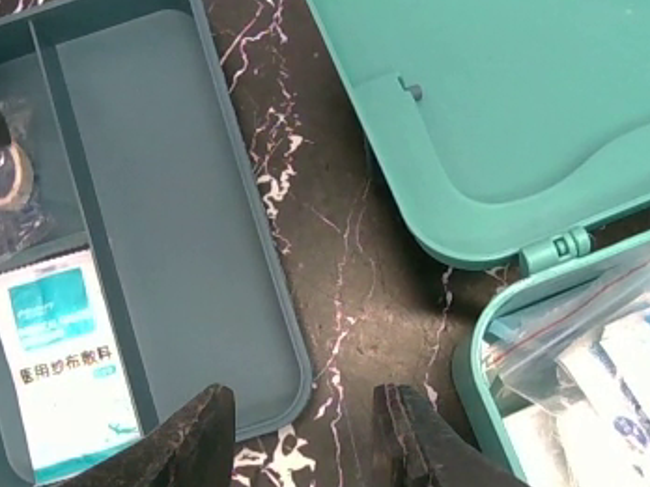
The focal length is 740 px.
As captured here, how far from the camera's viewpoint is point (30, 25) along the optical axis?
0.349 m

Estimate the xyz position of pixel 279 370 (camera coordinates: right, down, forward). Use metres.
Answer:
(-0.021, 0.058, 0.332)

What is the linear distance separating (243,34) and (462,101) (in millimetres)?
144

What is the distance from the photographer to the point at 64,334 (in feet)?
1.111

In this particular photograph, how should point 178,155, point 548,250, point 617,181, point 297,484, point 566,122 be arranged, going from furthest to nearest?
point 178,155
point 297,484
point 566,122
point 617,181
point 548,250

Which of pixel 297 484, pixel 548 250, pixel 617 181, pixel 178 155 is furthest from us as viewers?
pixel 178 155

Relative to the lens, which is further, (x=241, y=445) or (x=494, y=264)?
(x=241, y=445)

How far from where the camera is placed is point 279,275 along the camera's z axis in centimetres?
31.5

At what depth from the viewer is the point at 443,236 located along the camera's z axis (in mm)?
227

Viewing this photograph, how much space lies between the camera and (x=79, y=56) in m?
0.368

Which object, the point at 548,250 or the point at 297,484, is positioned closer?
the point at 548,250

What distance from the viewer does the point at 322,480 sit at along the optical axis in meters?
0.323

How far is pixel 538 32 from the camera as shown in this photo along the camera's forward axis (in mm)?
271

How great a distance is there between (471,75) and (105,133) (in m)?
0.182

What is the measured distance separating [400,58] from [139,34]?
153mm

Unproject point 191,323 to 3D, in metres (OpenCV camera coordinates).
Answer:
(-0.061, 0.037, 0.339)

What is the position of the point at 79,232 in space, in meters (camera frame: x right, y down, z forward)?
(-0.115, -0.005, 0.350)

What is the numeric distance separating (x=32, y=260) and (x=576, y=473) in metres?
0.256

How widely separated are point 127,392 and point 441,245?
0.178 meters

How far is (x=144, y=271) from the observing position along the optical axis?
0.345 m

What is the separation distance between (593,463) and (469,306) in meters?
0.096

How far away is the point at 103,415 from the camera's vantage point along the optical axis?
33.1cm

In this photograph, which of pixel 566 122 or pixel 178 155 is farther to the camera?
pixel 178 155
